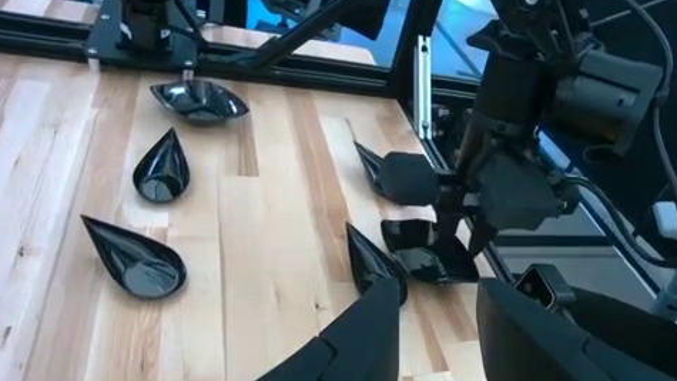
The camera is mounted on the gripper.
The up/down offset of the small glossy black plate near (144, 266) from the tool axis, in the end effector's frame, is 10.2cm down.
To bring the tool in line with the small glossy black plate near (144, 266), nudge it left.
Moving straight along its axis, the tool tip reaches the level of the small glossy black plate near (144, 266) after 23.3cm.
